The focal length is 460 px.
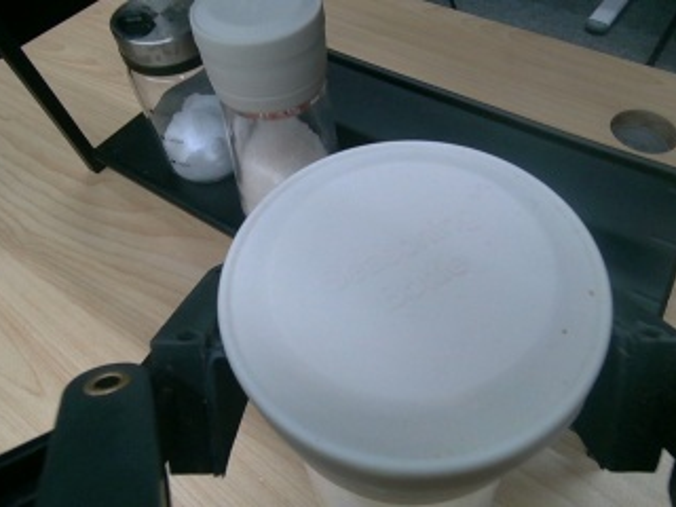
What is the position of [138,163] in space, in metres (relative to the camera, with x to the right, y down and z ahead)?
(-0.145, -0.065, 0.337)

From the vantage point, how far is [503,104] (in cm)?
37.4

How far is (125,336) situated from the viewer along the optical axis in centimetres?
27.7

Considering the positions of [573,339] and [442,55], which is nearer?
[573,339]

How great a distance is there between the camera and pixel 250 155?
233 mm

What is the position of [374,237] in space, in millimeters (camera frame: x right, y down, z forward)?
(6, -3, 76)

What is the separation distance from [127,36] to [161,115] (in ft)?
0.153

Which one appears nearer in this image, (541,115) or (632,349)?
(632,349)

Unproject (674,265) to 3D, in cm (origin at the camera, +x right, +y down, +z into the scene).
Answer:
(20.1, 0.7, 26.7)

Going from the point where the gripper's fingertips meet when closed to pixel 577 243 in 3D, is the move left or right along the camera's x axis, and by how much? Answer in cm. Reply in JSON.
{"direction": "right", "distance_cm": 2.6}

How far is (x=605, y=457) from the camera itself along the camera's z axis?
0.074m

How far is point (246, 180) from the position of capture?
252mm

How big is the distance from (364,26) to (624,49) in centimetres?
150.4

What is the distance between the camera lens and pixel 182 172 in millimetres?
317

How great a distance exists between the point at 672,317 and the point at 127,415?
29.9 cm

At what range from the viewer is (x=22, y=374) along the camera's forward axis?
0.268 meters

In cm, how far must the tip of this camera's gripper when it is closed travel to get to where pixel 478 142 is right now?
25.6

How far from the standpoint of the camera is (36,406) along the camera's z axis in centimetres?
25.7

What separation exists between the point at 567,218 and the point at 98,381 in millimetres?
77

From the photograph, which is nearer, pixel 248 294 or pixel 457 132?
pixel 248 294

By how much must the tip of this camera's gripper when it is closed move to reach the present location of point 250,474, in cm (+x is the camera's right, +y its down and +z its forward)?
(-5.6, 10.5, 12.0)

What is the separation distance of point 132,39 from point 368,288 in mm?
233

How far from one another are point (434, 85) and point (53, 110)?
273mm

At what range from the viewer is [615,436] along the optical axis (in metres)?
0.071

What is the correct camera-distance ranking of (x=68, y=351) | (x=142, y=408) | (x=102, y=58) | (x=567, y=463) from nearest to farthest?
(x=142, y=408) → (x=567, y=463) → (x=68, y=351) → (x=102, y=58)

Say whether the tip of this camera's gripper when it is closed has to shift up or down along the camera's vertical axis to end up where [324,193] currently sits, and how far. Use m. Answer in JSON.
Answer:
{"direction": "up", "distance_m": 0.017}

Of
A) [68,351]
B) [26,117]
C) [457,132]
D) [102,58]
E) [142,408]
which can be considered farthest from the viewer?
[102,58]
